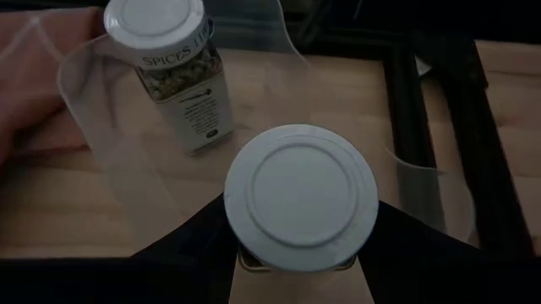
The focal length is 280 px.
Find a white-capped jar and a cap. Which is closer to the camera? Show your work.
White-capped jar: pixel (158, 29), depth ≈ 12.3 cm
Cap: pixel (301, 193), depth ≈ 7.9 cm
Depths: 7.9 < 12.3
Answer: cap
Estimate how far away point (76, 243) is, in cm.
18.7
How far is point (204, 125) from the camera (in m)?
0.18
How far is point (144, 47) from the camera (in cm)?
12.0
